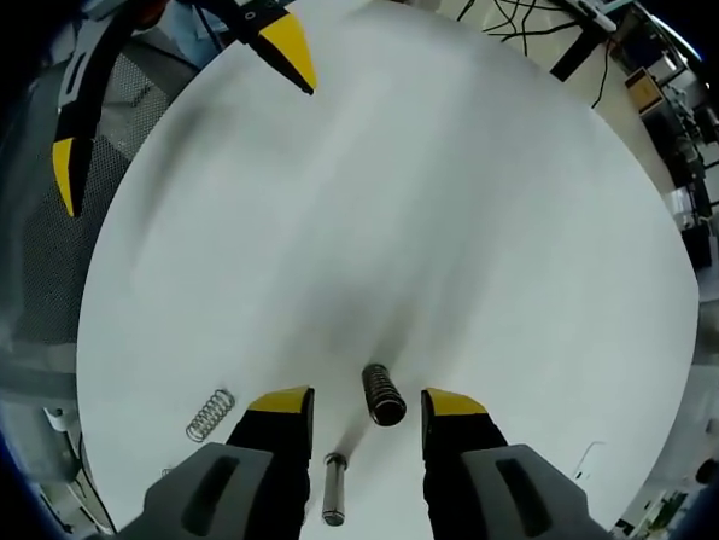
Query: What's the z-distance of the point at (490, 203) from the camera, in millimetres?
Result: 164 millimetres
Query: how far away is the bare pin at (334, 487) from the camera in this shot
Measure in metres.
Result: 0.104 metres
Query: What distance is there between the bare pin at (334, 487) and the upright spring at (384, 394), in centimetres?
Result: 7.3 centimetres
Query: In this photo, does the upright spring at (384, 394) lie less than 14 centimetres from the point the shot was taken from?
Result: Yes
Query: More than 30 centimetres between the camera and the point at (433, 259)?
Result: No
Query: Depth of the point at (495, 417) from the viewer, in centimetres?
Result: 14.5 centimetres
